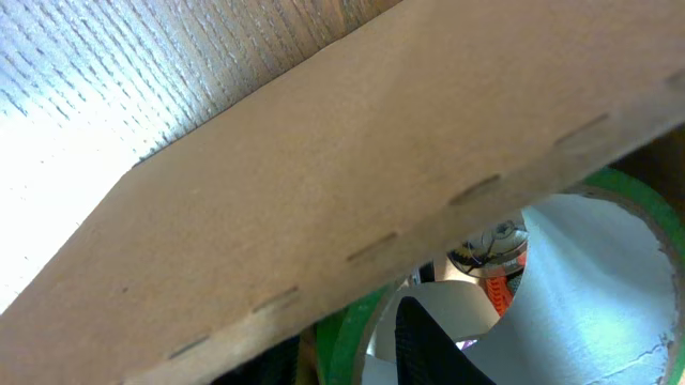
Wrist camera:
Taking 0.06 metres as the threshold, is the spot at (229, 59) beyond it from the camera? yes
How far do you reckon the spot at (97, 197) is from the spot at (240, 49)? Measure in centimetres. 7.5 centimetres
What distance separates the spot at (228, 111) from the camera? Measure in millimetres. 116 millimetres
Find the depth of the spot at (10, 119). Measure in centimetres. 10.6 centimetres
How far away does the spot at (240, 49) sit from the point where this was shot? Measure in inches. 4.4 inches
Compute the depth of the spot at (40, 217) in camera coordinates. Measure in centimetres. 12.4 centimetres
